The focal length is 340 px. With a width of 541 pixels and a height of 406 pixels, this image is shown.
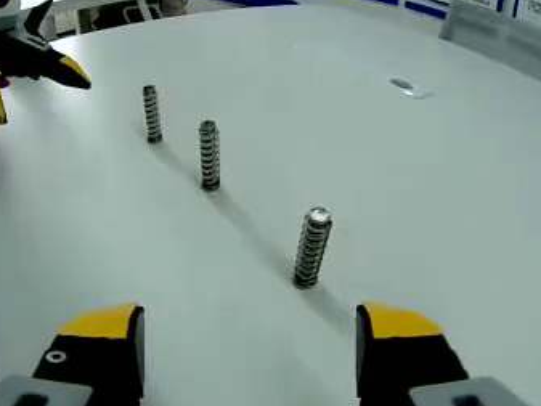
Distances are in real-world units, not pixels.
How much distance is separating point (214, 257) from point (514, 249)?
24.6 cm

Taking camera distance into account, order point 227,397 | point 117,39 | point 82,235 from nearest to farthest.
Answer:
point 227,397, point 82,235, point 117,39

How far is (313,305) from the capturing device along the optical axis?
0.199 meters

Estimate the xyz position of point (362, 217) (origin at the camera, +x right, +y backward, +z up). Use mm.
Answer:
(72, -260, -13)

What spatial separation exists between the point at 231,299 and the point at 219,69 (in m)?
0.395

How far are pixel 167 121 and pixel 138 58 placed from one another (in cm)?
26.2

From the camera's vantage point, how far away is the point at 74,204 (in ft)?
0.804

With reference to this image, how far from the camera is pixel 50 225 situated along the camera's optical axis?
0.736 ft

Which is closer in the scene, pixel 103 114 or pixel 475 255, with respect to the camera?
pixel 475 255

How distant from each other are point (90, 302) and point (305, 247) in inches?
5.31

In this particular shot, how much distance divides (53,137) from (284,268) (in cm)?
29.3

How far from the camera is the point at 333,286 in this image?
21.1 cm

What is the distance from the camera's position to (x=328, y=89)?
456 mm

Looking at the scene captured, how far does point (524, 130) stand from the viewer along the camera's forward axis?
0.418 m

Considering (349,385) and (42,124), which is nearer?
(349,385)

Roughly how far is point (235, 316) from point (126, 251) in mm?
89

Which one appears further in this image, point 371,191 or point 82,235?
point 371,191

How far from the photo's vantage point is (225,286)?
0.675ft

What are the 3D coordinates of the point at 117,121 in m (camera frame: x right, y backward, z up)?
(-0.175, -0.353, 0.090)

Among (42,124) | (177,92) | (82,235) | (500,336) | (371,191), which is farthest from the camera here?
(177,92)

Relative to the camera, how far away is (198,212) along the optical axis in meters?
0.253

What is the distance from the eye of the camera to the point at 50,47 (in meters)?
0.262

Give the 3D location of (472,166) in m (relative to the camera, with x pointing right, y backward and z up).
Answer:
(0.225, -0.328, 0.032)
